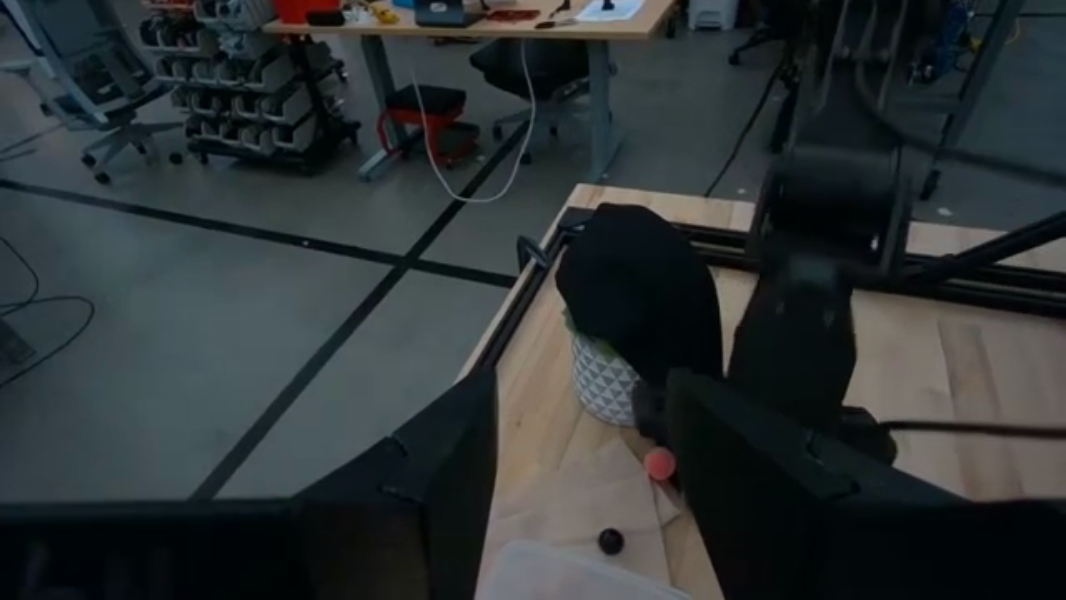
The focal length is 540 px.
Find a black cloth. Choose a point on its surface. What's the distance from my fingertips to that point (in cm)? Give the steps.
Where the fingertips would meet: at (587, 399), depth ≈ 11.0 cm
Black cloth: at (635, 282), depth ≈ 53.2 cm
Forward = object depth - fingertip depth = 53.2 - 11.0 = 42.2 cm
Right of the fingertips ≈ 8.7 cm
Down from the fingertips ≈ -4.2 cm
Distance = √(forward² + right² + down²) = √(42.2² + 8.7² + (-4.2)²) = 43.3 cm
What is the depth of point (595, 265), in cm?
55.2
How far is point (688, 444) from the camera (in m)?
0.094
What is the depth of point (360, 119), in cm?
358.2
